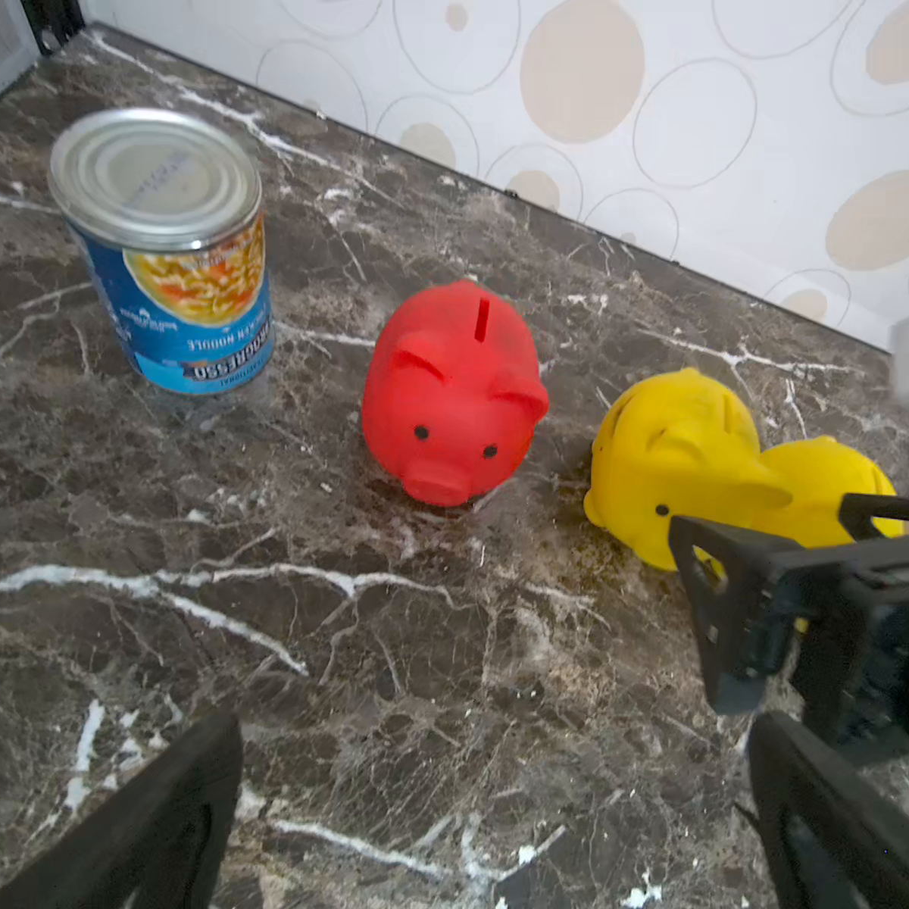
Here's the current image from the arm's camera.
Let's figure out how wide the blue-labelled tin can at column 173, row 252 is. Report lengths in mm. -> 85
how far apart the yellow pig at column 668, row 457 and the red pig at column 453, row 394
Report lengths in mm. -> 124
How far does the red pig at column 453, row 394 lie from the point of view of this shot? Report lengths in mm. -> 250
